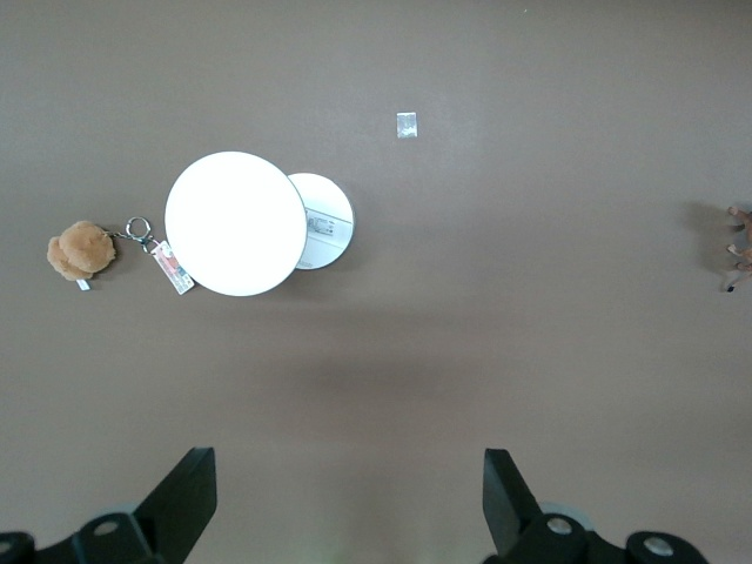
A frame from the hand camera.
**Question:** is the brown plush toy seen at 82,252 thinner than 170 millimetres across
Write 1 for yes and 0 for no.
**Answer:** 1

